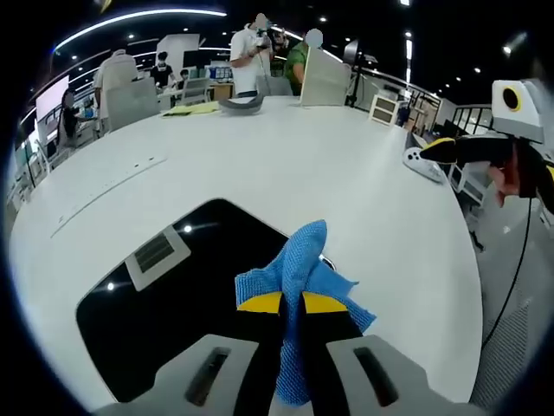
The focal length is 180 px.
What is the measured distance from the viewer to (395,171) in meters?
0.365

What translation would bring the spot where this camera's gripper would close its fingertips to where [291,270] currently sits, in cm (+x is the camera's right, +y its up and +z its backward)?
(0.6, 1.2, 0.7)

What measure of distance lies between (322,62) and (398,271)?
3.609 ft

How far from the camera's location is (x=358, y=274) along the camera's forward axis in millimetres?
157

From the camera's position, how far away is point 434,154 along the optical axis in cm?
13.8

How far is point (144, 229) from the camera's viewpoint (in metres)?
0.158

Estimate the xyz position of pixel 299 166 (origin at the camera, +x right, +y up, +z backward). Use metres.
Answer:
(0.022, 0.076, -0.300)

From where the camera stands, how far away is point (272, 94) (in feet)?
4.073

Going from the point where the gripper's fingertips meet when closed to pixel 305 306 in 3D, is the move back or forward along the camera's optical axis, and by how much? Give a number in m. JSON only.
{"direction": "back", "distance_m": 0.039}

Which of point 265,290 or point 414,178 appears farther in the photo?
point 414,178

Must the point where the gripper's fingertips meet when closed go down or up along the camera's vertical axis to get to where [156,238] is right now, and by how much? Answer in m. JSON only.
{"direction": "up", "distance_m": 0.024}

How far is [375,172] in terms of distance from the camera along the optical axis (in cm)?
33.7

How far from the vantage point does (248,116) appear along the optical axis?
1.800 feet

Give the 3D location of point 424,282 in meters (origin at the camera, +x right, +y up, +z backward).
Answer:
(0.155, -0.078, -0.151)

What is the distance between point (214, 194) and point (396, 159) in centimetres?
47.4

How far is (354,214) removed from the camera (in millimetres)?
222

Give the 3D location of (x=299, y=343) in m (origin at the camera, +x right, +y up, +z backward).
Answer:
(0.008, -0.077, -0.088)

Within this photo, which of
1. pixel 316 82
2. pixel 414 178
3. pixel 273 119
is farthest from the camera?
pixel 316 82

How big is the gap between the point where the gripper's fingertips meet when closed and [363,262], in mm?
90

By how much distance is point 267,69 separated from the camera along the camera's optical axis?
1.119 m

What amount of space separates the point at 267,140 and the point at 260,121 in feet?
0.584

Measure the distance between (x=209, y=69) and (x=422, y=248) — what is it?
598.4cm

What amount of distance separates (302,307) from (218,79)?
601.8 cm

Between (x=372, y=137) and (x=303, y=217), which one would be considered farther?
(x=372, y=137)

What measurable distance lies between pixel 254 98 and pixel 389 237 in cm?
65.6

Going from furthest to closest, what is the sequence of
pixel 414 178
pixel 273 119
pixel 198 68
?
pixel 198 68 > pixel 273 119 > pixel 414 178

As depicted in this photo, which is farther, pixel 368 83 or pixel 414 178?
pixel 368 83
